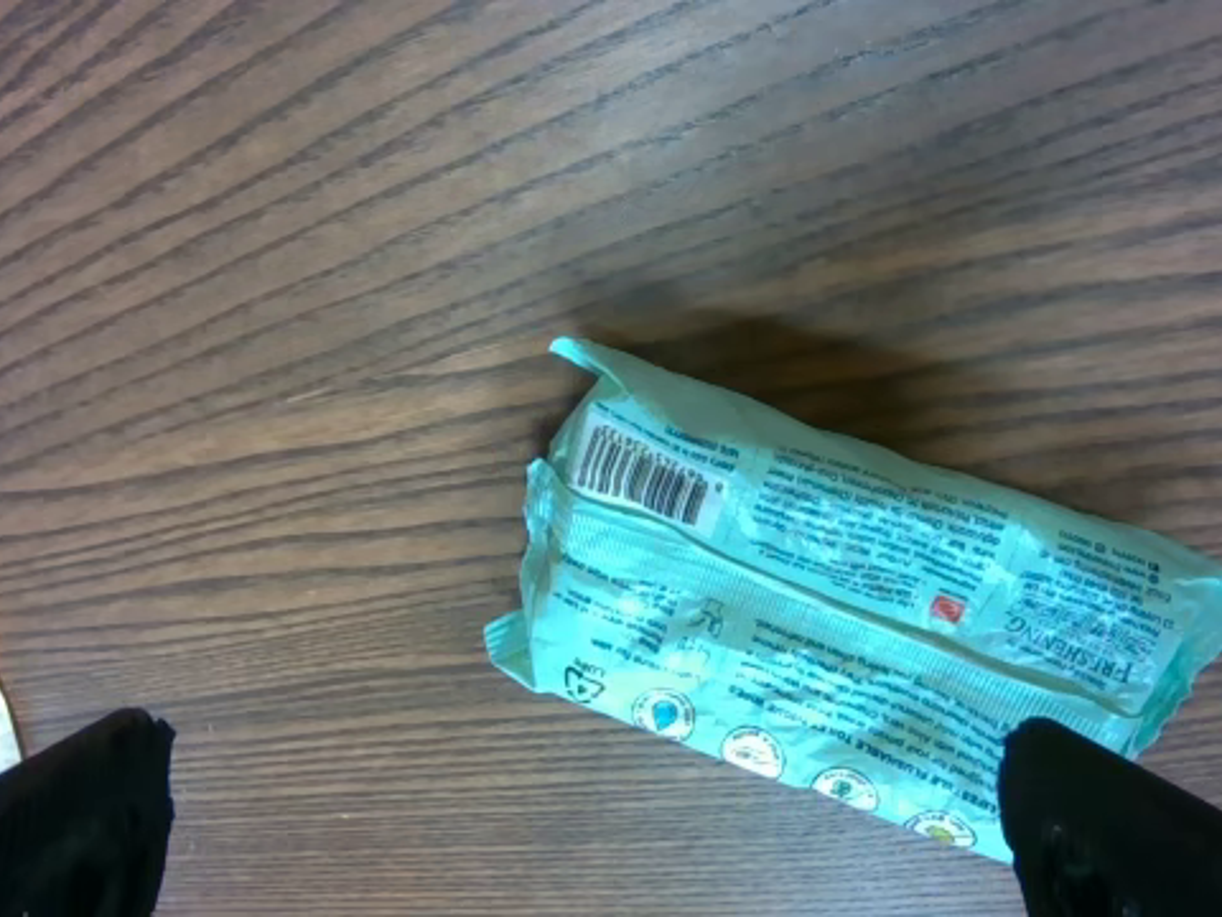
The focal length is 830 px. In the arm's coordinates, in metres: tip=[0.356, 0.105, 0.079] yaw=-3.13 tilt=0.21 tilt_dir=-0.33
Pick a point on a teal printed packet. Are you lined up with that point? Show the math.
Teal printed packet: pixel (813, 602)
Spot straight below the gripper: (671, 535)
Gap right in the picture ≈ 0.025 m
Gap up in the picture ≈ -0.008 m
Picture right, in the arm's axes = (cos(yaw), sin(yaw)) = (cos(-3.13), sin(-3.13)) = (-1.000, -0.012)
Picture up, in the arm's axes = (-sin(yaw), cos(yaw)) = (0.012, -1.000)
Move = gap right × picture right + gap up × picture up = 0.025 × (-1.000, -0.012) + (-0.008) × (0.012, -1.000) = (-0.025, 0.008) m
Target = tip + move = (0.356, 0.105) + (-0.025, 0.008) = (0.331, 0.113) m
Length of the move = √((-0.025)² + 0.008²) = 0.026 m
Lined up (within 0.02 m)? 0.026 ≥ 0.02, so no
